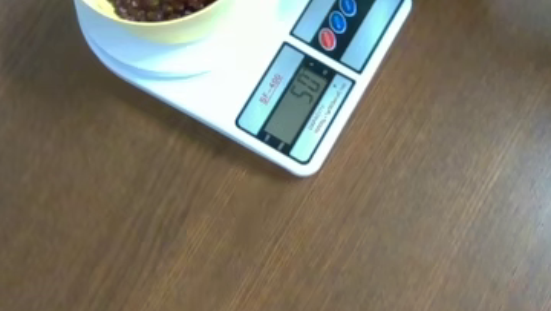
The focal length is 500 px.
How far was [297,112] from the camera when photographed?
33.3cm

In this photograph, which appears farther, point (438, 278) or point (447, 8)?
point (447, 8)

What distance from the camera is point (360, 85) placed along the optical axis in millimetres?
339

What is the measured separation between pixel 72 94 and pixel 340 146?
0.653 ft

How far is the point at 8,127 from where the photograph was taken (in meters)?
0.368

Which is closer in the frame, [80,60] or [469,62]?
[469,62]

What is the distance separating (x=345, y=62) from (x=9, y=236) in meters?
0.261

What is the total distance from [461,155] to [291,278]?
0.141 meters

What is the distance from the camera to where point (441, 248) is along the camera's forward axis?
0.317 m

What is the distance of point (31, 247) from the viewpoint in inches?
13.39

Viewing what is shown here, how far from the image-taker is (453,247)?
12.48 inches

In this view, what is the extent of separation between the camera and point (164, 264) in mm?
329

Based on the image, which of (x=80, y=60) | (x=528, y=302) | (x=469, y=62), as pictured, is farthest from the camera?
(x=80, y=60)

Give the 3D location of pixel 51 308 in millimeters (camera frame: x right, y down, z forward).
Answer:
(-150, 102, 326)

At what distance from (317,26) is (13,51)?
0.231 meters

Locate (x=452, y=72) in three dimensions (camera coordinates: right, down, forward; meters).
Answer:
(0.124, -0.058, 0.352)

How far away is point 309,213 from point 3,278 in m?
0.214

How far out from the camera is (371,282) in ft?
1.032

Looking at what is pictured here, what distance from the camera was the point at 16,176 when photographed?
0.356 metres

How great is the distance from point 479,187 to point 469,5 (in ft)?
0.445

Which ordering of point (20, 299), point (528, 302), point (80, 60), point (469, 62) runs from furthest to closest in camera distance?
point (80, 60), point (469, 62), point (20, 299), point (528, 302)

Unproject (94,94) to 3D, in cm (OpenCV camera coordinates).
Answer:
(-13.2, -4.4, 37.0)

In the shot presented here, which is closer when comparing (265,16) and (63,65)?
(265,16)
